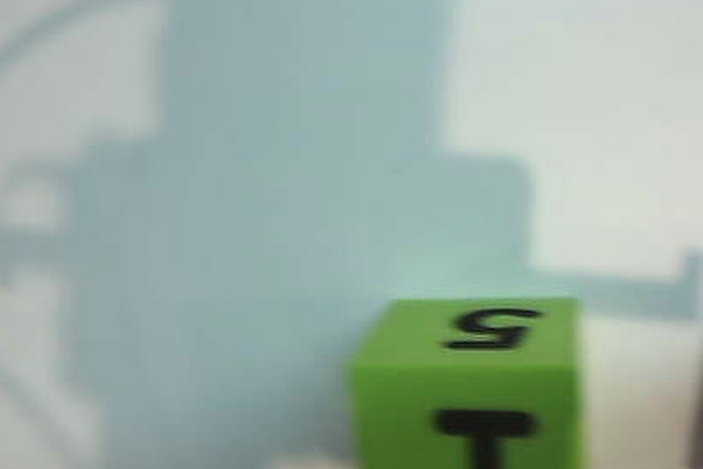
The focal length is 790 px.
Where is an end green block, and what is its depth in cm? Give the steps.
Position in the image: (464, 384)
Opposite edges: (358, 451), (582, 438)
Size in pixels = √((582 − 358)² + (451 − 438)²) = 224 px
Real size ≈ 4.8 cm
Depth = focal length × real size / size in pixels = 790 × 4.8 / 224 = 16.9 cm
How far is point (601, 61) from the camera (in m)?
0.189
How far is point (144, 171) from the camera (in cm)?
22.0
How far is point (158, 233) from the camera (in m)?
0.224
